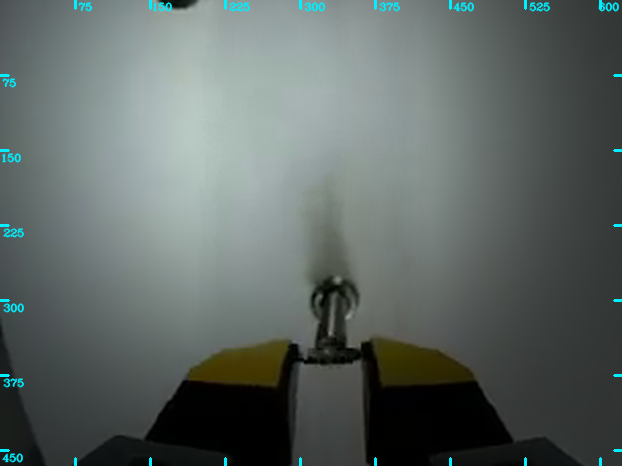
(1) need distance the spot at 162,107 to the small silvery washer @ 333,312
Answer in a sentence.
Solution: The straight-line distance between the spot at 162,107 and the small silvery washer @ 333,312 is 11.6 cm.
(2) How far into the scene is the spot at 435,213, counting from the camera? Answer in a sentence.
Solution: Along the camera's viewing axis, the spot at 435,213 is 17.7 cm out.
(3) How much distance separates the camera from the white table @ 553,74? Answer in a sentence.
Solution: The estimated depth of the white table @ 553,74 from the camera is 16.3 cm.
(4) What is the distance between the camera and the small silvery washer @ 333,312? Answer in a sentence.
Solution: The distance between the lens and the small silvery washer @ 333,312 is 16.7 cm.
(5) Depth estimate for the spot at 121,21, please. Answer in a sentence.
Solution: Along the camera's viewing axis, the spot at 121,21 is 17.6 cm out.
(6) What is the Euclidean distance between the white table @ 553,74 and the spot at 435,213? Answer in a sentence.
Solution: The estimated distance from the spot at 435,213 to the white table @ 553,74 is 8.5 cm.
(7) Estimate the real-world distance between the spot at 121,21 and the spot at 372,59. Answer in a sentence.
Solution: The direct distance between the spot at 121,21 and the spot at 372,59 works out to 12.3 cm.
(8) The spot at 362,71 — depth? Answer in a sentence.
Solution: The distance between the lens and the spot at 362,71 is 17.0 cm.
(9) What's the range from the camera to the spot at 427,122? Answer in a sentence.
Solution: Measured from the camera, the spot at 427,122 is 17.2 cm away.
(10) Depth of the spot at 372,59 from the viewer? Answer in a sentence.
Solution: The spot at 372,59 is at a depth of 16.9 cm.
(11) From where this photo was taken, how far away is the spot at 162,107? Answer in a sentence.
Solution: In this image, the depth of the spot at 162,107 is roughly 18.0 cm.
